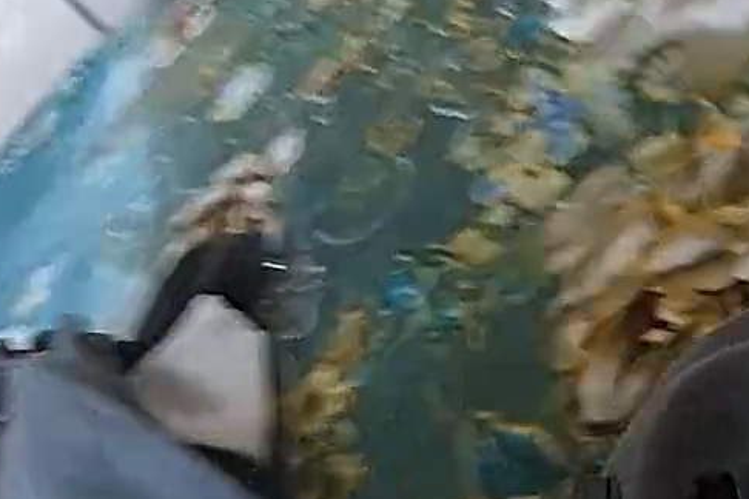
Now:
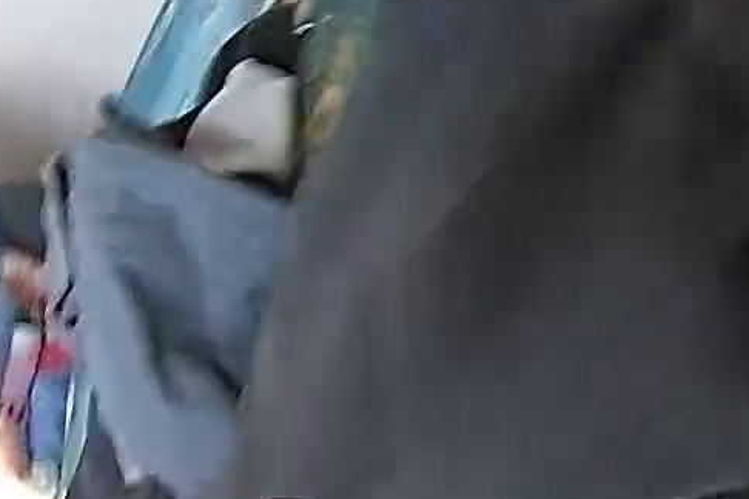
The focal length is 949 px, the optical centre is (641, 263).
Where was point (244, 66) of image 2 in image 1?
[212, 302]
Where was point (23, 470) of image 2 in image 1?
out of view
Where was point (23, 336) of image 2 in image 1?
out of view
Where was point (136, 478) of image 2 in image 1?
out of view
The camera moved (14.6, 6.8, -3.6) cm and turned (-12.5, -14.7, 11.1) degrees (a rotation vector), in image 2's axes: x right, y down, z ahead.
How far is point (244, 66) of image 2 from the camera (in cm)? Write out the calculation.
Match in image 1: (212, 302)
Lens distortion: too large to triangulate
Depth by eye: about 55.6 cm
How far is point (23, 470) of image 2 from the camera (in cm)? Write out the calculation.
Match in image 1: out of view, so can't triangulate
Depth by eye: about 105.3 cm
